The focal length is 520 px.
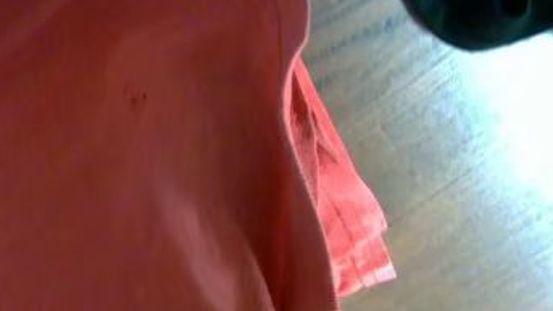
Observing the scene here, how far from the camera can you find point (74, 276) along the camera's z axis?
0.629 ft

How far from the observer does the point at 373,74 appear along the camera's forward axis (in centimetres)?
19.8

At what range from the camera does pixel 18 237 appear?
189mm

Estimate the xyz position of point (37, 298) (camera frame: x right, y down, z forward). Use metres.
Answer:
(-0.091, 0.054, 0.195)

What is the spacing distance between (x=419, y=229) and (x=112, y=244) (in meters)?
0.135

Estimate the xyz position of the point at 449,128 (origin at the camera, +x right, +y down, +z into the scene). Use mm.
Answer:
(70, -11, 214)

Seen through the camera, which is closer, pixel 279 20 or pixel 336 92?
pixel 279 20

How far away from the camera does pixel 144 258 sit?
18.8cm

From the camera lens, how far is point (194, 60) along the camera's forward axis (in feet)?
0.548

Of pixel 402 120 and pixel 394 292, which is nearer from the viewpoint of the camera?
pixel 402 120

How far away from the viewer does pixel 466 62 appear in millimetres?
201

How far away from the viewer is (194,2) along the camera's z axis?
165 millimetres

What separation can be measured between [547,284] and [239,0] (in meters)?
0.218

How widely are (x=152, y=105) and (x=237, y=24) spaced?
0.038 m

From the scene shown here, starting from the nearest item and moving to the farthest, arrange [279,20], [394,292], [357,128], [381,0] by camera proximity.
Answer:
1. [279,20]
2. [381,0]
3. [357,128]
4. [394,292]

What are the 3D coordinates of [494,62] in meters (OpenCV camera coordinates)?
(0.083, -0.036, 0.203)

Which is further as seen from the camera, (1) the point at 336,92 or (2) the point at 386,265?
(2) the point at 386,265

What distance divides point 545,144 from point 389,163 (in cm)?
6.9

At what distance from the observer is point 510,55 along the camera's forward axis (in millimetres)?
202

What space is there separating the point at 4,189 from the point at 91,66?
0.056 m

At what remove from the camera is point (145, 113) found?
172 millimetres

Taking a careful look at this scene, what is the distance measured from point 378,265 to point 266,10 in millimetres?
115

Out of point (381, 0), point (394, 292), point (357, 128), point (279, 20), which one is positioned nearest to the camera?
point (279, 20)
